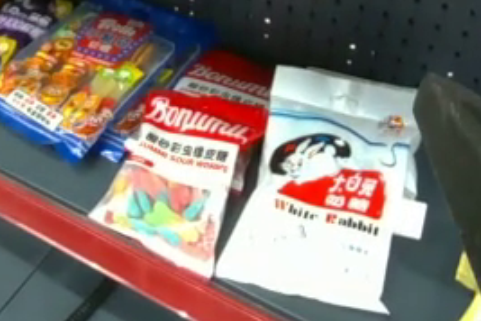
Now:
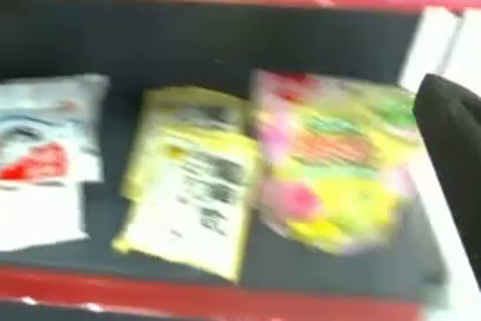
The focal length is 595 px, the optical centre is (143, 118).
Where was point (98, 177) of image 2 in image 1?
[418, 235]
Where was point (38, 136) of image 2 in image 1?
[352, 154]
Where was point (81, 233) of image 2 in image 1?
[380, 305]
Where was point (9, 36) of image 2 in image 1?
[334, 14]
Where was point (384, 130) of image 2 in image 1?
out of view
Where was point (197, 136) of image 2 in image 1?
out of view
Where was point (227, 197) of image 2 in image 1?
out of view
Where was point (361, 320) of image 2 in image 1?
out of view
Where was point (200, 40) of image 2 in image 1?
out of view
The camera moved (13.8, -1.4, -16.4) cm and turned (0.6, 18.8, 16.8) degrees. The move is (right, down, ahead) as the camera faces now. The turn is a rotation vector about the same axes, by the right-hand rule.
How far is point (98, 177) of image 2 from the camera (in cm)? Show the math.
In image 1: (418, 235)
Lens distortion: small
Without the rotation = (418, 235) rotated by (-0.6, -18.8, -16.8) degrees = (228, 180)
Shift in x = 228 - 98 = 130 px
Pixels from centre = 228 - 143 = 85 px
Depth = (focal length * move right - pixels from centre * move ahead) / shift = (595 * 13.8 - 85 * (-16.4)) / 130 = (8211 - (-1394)) / 130 = 9605 / 130 = 73.9 cm
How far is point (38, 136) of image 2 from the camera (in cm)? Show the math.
In image 1: (352, 154)
Lens distortion: small
Without the rotation = (352, 154) rotated by (-0.6, -18.8, -16.8) degrees = (154, 127)
Shift in x = 154 - 38 = 116 px
Pixels from centre = 154 - 143 = 11 px
Depth = (focal length * move right - pixels from centre * move ahead) / shift = (595 * 13.8 - 11 * (-16.4)) / 116 = (8211 - (-180.4)) / 116 = 8391.4 / 116 = 72.3 cm
